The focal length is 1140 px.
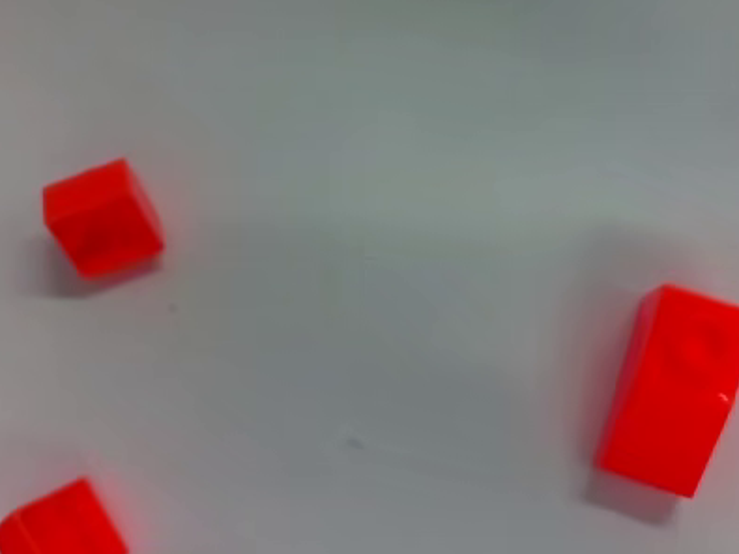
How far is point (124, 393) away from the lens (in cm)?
20.4

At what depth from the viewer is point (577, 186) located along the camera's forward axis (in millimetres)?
202

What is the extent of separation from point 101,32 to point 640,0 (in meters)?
0.099

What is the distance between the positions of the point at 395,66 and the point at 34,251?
74 mm

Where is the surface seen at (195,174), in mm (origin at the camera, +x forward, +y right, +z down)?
(208, -32, -19)

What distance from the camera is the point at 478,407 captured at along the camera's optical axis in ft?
0.654

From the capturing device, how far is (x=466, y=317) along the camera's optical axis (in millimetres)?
201

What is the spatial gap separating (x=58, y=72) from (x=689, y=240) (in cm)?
11.9

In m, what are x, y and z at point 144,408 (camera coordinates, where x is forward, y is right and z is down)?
(0.204, -0.040, 0.024)

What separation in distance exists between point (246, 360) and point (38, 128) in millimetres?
58

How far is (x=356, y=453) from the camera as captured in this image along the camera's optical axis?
0.656 ft

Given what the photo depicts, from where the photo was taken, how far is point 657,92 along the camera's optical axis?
203 mm

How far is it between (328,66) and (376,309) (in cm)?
4.6

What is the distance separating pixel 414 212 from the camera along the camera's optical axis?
20.4cm

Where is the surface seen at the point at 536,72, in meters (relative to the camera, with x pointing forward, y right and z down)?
(0.205, 0.030, -0.037)

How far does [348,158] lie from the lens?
20.6 centimetres

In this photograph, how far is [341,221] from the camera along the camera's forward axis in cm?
20.5
